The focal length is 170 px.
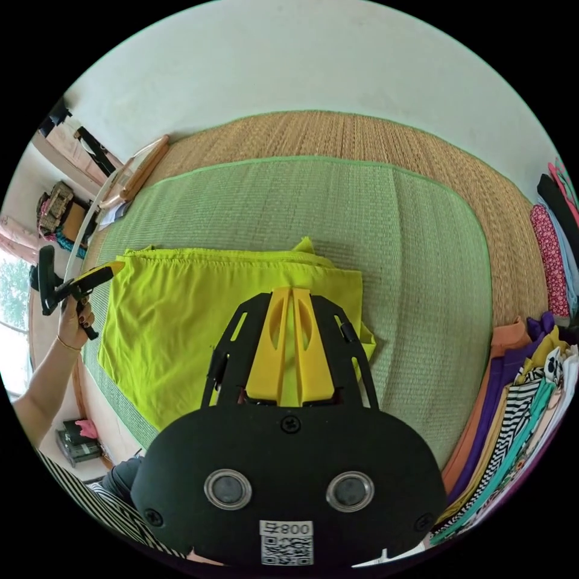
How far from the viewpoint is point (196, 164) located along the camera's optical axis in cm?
39.2

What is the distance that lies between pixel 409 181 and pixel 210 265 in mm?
448

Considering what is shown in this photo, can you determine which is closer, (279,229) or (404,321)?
(404,321)

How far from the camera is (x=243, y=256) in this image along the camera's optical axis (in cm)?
27.9

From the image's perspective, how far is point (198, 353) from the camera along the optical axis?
0.836 feet

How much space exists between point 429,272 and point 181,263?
0.47 meters

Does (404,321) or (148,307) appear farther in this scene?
(148,307)

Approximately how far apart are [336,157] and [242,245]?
296 millimetres

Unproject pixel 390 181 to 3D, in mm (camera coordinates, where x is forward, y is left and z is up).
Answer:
(265, -204, 233)

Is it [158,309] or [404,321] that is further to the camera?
[158,309]

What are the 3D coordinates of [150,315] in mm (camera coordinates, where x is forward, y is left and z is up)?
(292, 306, -42)

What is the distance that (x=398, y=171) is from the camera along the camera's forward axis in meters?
0.27

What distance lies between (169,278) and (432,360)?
508 mm

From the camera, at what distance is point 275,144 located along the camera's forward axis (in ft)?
1.13

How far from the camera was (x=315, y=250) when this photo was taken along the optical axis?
268mm

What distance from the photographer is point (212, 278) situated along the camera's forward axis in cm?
28.2

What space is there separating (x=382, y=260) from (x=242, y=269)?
22.8 centimetres

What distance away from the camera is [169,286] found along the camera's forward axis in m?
0.30

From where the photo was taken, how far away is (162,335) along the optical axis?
0.908 ft

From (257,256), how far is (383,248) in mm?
207

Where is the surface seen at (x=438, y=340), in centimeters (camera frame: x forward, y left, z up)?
(20.2, -23.3, -7.1)
